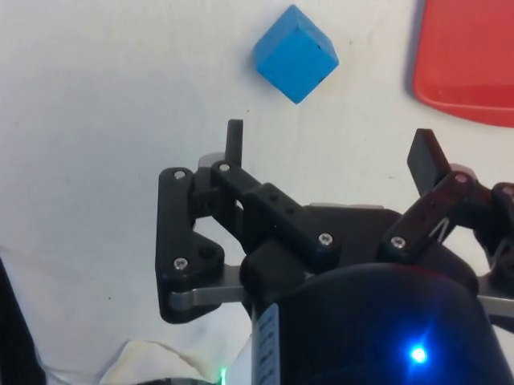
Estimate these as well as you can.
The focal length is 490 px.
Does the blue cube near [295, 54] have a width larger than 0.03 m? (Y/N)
Y
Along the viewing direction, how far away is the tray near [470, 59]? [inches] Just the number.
17.6
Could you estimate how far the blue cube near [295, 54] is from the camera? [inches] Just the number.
15.7
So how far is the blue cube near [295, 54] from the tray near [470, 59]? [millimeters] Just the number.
169
